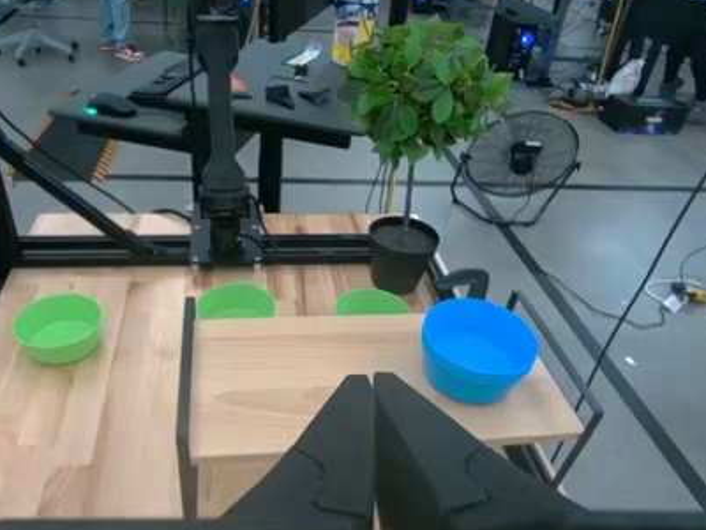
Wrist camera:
Question: The blue mini bowl at 477,340 would vanish from the frame earliest under a pan in which direction, right or left?
Answer: Left.

Question: Someone sees this photo directly on a screen. Which half, right or left, should they look at to find the blue mini bowl at 477,340?
Answer: Right.

